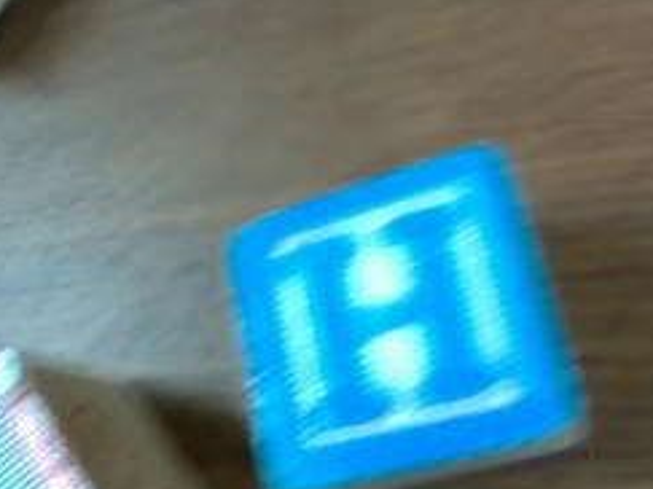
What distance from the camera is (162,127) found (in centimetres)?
14.0

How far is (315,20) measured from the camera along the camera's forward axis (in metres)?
0.14

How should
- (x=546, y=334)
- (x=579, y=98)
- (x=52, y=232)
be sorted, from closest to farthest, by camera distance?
(x=546, y=334) < (x=579, y=98) < (x=52, y=232)

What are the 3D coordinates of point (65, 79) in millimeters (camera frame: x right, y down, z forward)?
(-46, -29, 148)

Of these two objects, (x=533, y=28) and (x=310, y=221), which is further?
(x=533, y=28)

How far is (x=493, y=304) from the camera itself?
8.7 cm

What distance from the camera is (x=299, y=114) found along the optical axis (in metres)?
0.13

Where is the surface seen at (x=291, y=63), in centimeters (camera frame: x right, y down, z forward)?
(-0.6, -2.8, 13.5)

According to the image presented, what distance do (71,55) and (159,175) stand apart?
0.03m

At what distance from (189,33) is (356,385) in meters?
0.08

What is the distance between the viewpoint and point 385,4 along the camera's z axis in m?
0.13

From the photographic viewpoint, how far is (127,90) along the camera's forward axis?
0.14 m

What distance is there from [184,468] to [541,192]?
0.205ft

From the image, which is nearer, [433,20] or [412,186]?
[412,186]

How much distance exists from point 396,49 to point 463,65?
1.0 cm

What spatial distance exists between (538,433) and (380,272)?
0.072 ft

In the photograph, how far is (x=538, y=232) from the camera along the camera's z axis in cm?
11.8

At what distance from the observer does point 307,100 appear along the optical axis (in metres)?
0.13

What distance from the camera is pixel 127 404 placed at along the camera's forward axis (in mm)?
123

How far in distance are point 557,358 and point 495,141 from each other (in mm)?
45

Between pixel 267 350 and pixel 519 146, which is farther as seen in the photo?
pixel 519 146

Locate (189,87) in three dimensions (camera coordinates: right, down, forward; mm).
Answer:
(-22, -25, 140)

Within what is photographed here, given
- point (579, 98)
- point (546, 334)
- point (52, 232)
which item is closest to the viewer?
point (546, 334)
